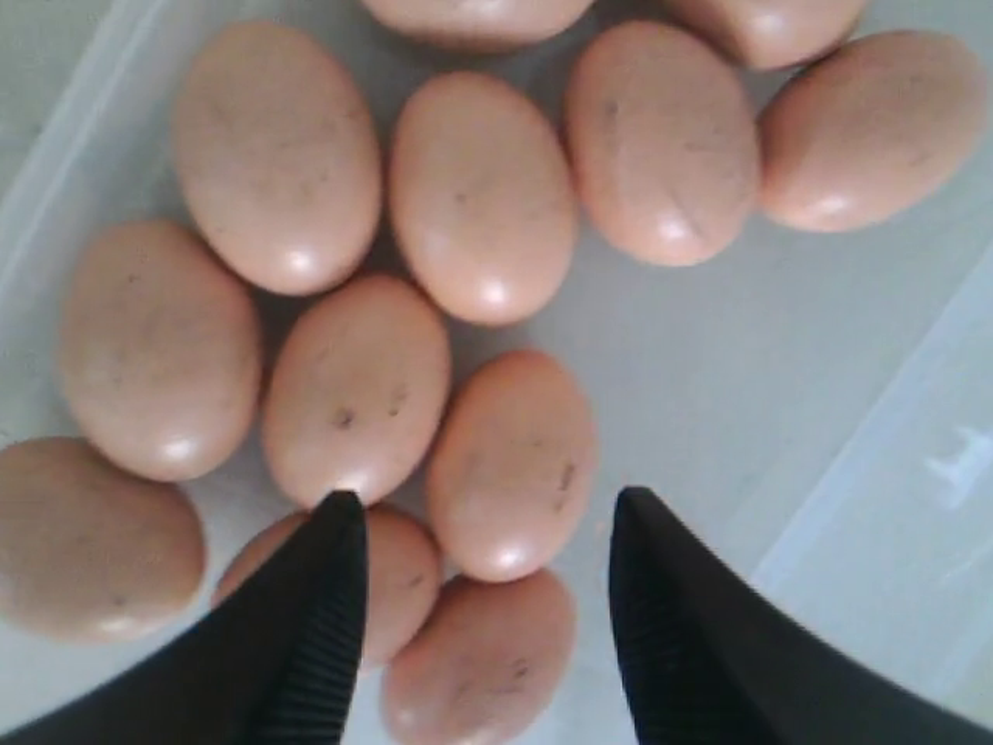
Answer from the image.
- jaw tips to the egg at 160,345 forward along the approach axis (centimeters): 4.5
- hand lateral shift for the egg at 160,345 (centimeters): left: 6.7
- Image vertical correction to aim the fingers at the egg at 160,345: up
